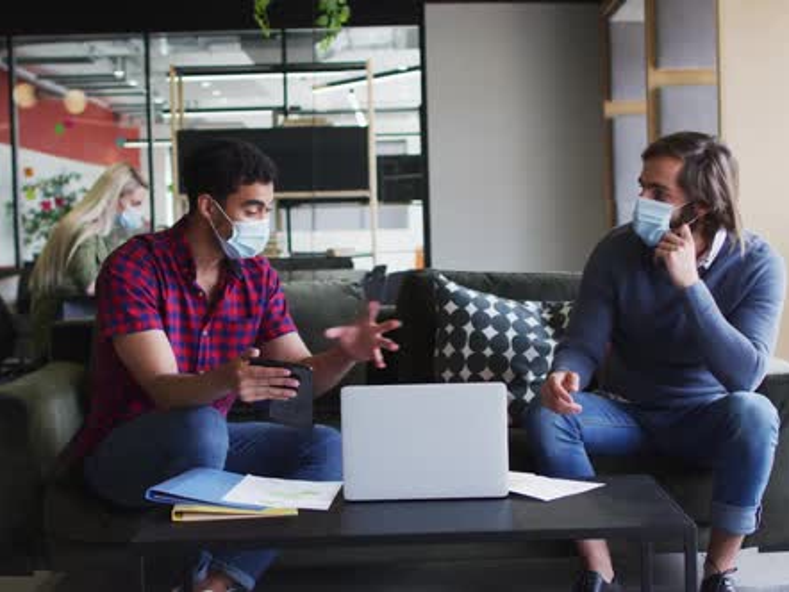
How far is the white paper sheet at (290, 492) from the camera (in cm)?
190.0
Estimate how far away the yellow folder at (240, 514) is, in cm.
178.0
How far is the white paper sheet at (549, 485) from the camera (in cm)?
194.7
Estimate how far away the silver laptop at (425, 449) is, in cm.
182.9
